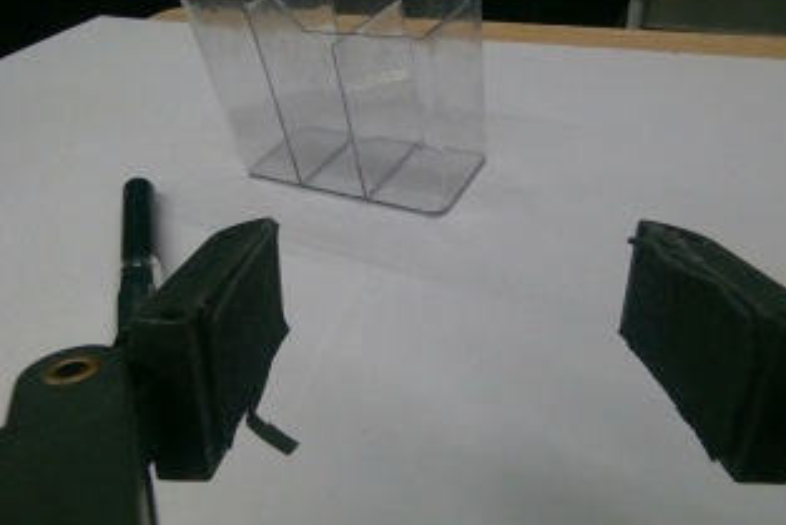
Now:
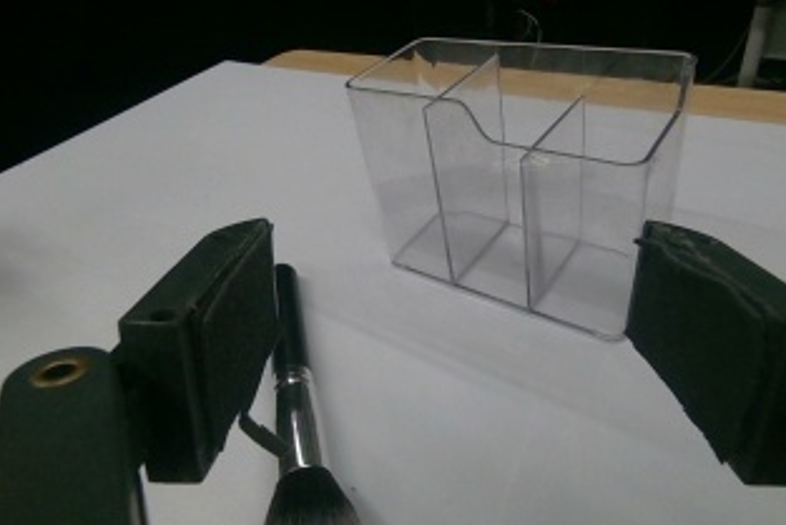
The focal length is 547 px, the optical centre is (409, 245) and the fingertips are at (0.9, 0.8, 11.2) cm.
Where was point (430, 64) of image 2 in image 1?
out of view
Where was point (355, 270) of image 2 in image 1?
[212, 183]
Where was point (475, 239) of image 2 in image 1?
[323, 150]
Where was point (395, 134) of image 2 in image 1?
[232, 46]
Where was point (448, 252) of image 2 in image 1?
[293, 159]
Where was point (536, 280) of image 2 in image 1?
[371, 174]
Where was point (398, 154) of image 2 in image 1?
[239, 71]
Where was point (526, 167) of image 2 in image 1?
[338, 51]
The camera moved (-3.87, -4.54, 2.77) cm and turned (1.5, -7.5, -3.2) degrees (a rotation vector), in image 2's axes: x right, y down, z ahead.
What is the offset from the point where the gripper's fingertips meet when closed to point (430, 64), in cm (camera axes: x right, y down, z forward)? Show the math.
Same point in image 1: out of view, so can't triangulate
Estimated depth ≈ 26.4 cm
Right of the camera = (x - centre x) · depth / focal length = (430 - 409) · 26.4 / 547 = 1.0 cm
Down from the camera = (y - centre y) · depth / focal length = (64 - 245) · 26.4 / 547 = -8.7 cm
Offset = (right, down, depth) - fingertips = (1.0, -8.7, 26.4) - (0.9, 0.8, 11.2) = (0.1, -9.5, 15.2) cm
Would the fingertips close on that exact spot? no
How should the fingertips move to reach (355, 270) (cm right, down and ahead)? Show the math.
Same point in image 1: (212, 183)
Lens distortion: small
Without the rotation = (212, 183) rotated by (-1.5, 7.5, 3.2) degrees = (293, 191)
Disparity in y = 191 - 270 = -79 px
Pixels from centre = 191 - 245 = -54 px
Depth = (focal length · move down - pixels from centre · move ahead) / disparity = (547 · (-4.54) - (-54) · 2.77) / (-79) = (-2483.38 - (-149.58)) / (-79) = -2333.8 / (-79) = 29.5 cm
Right of the camera = (x - centre x) · depth / focal length = (355 - 409) · 29.5 / 547 = -2.9 cm
Down from the camera = (y - centre y) · depth / focal length = (270 - 245) · 29.5 / 547 = 1.3 cm
Offset = (right, down, depth) - fingertips = (-2.9, 1.3, 29.5) - (0.9, 0.8, 11.2) = (-3.8, 0.5, 18.3) cm
Would the fingertips close on that exact spot? no
